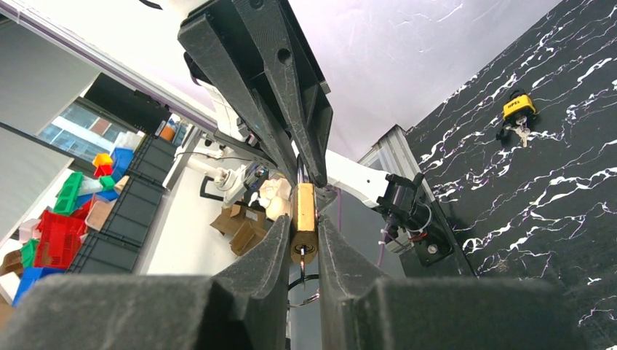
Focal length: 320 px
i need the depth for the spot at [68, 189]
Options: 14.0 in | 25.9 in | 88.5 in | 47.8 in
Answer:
88.5 in
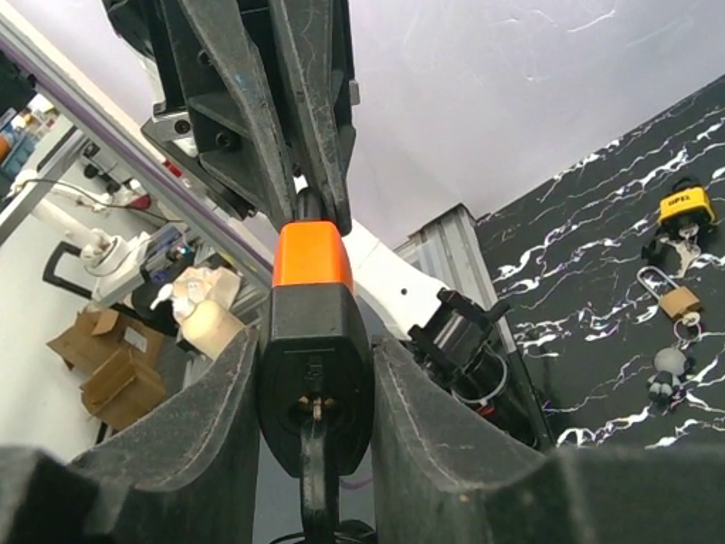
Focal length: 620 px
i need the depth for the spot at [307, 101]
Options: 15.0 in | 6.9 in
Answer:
6.9 in
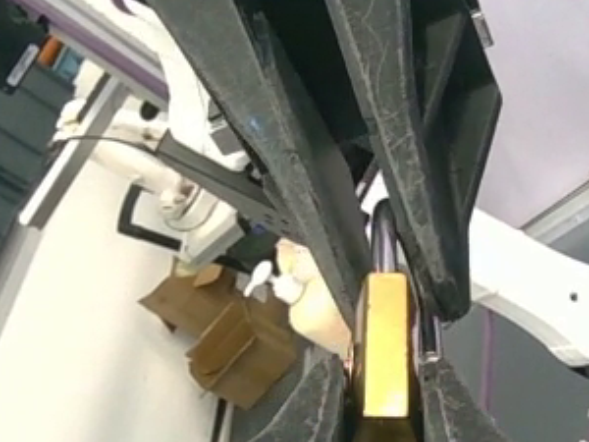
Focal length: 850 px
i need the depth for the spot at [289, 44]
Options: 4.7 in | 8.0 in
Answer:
8.0 in
